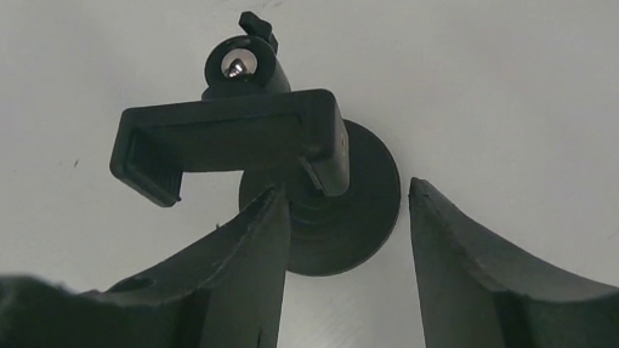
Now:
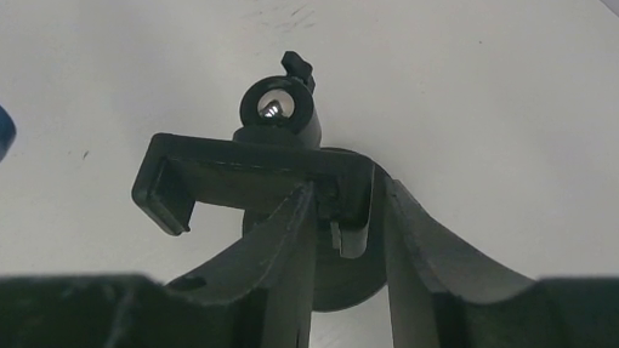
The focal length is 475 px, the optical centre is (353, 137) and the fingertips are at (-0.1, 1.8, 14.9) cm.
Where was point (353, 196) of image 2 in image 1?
[318, 129]
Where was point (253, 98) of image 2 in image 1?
[215, 60]
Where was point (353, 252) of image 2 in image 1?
[336, 188]
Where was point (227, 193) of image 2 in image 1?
[205, 155]
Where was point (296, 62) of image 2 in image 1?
[254, 21]
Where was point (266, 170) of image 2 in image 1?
[233, 120]
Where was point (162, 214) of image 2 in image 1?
[145, 184]
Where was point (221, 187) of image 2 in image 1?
[197, 149]
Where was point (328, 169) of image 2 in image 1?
[290, 107]
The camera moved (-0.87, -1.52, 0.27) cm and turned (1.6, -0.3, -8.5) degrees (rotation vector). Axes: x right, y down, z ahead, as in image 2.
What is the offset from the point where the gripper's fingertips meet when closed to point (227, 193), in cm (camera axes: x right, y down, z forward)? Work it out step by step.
Same point in image 1: (205, 155)
Lens distortion: small
With the camera's turn undone = (205, 155) rotated by (-1.6, 0.3, 8.5) degrees = (206, 146)
Parallax in y = 146 - 193 = -47 px
Pixels from centre = 146 - 137 = 9 px
Depth = (focal length * move down - pixels from centre * move ahead) / parallax = (475 * (-1.52) - 9 * 0.27) / (-47) = (-722 - 2.43) / (-47) = -724.43 / (-47) = 15.4 cm
Right of the camera = (x - centre x) * depth / focal length = (227 - 353) * 15.4 / 475 = -4.1 cm
Down from the camera = (y - centre y) * depth / focal length = (193 - 137) * 15.4 / 475 = 1.8 cm
From the fingertips = (right, down, depth) - fingertips = (-4.1, 1.8, 15.4) - (-0.1, 1.8, 14.9) = (-4.0, 0.0, 0.5) cm
Would closing now pinch that exact spot? maybe
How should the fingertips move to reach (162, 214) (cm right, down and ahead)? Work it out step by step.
Same point in image 1: (145, 184)
Lens distortion: small
With the camera's turn undone = (145, 184) rotated by (-1.6, 0.3, 8.5) degrees = (142, 166)
Parallax in y = 166 - 214 = -48 px
Pixels from centre = 166 - 137 = 29 px
Depth = (focal length * move down - pixels from centre * move ahead) / parallax = (475 * (-1.52) - 29 * 0.27) / (-48) = (-722 - 7.83) / (-48) = -729.83 / (-48) = 15.2 cm
Right of the camera = (x - centre x) * depth / focal length = (162 - 353) * 15.2 / 475 = -6.1 cm
Down from the camera = (y - centre y) * depth / focal length = (214 - 137) * 15.2 / 475 = 2.5 cm
From the fingertips = (right, down, depth) - fingertips = (-6.1, 2.5, 15.2) - (-0.1, 1.8, 14.9) = (-6.0, 0.7, 0.3) cm
Would closing now pinch that exact spot? no
